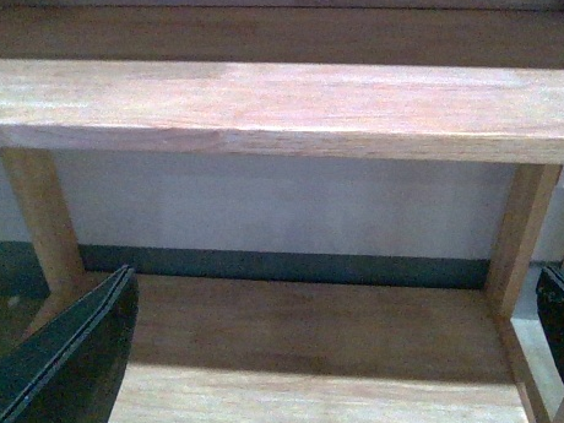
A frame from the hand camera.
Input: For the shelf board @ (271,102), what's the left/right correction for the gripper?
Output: left by 23 mm
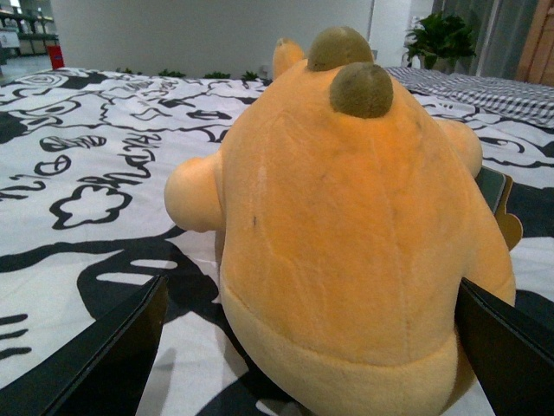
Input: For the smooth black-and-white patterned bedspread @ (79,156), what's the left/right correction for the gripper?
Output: left by 245 mm
